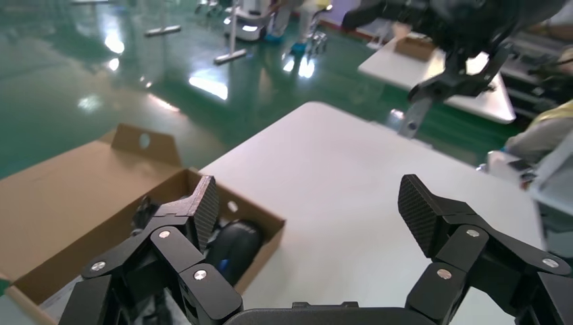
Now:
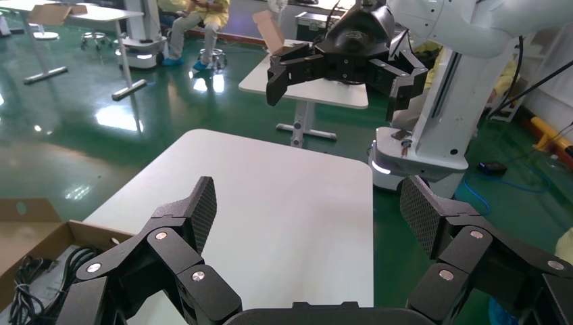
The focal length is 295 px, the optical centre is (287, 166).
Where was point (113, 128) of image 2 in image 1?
[206, 91]
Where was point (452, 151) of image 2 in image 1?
out of view
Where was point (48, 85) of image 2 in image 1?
[162, 40]
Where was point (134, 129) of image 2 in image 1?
[225, 97]
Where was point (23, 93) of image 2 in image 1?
[141, 43]
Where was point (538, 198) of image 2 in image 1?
out of view
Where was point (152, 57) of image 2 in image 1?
[256, 30]
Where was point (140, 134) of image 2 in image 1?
[229, 101]
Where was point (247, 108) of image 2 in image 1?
[339, 99]
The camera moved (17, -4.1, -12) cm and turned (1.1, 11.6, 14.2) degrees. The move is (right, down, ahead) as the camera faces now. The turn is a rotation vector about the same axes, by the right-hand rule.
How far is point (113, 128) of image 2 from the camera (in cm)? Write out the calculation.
In image 1: (206, 91)
Lens distortion: small
Corrected for the turn = (206, 91) rotated by (-1.1, -11.6, -14.2) degrees = (121, 122)
Parallax in x = 121 − 113 = 8 px, too small to triangulate
Depth by eye ≈ 253.7 cm
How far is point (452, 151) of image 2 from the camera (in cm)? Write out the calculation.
In image 1: out of view, so can't triangulate
Depth by eye ≈ 187.8 cm
